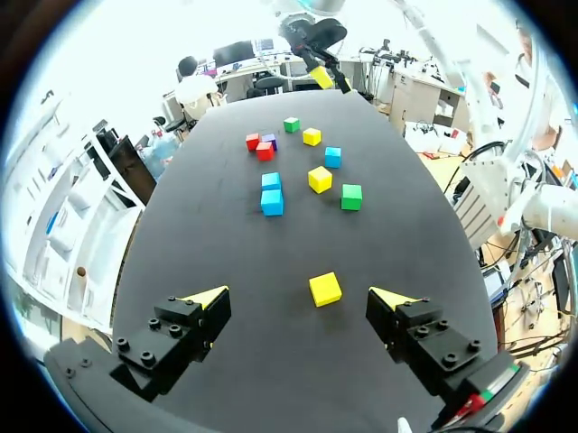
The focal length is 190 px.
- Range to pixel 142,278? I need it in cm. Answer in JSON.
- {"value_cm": 25.1}
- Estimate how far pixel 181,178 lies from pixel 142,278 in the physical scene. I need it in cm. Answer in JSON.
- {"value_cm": 26.4}
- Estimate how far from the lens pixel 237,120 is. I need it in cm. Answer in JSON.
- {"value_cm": 56.8}
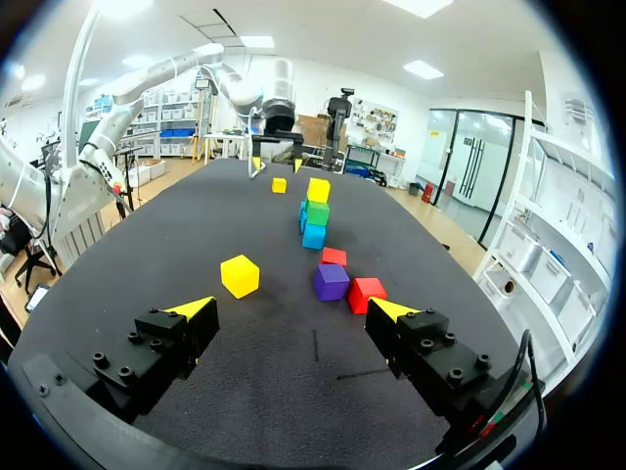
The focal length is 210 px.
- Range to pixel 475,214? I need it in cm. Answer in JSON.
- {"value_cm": 280.8}
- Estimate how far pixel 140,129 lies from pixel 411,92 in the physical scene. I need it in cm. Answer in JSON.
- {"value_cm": 688.5}
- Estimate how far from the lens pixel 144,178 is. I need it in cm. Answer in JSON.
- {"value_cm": 241.0}
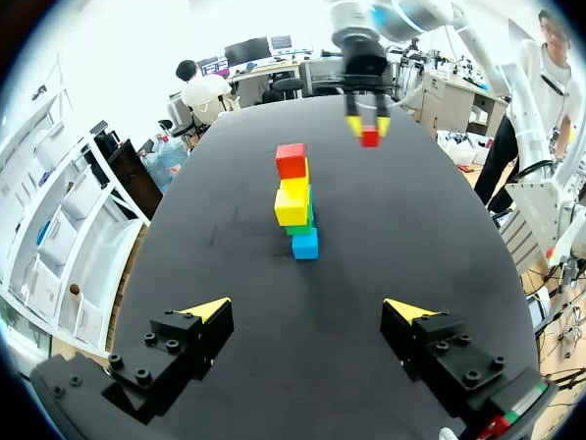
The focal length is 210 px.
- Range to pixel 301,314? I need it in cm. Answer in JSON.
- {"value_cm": 22.0}
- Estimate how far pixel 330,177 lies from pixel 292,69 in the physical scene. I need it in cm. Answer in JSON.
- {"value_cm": 223.9}
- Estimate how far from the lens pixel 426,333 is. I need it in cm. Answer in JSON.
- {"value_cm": 5.6}
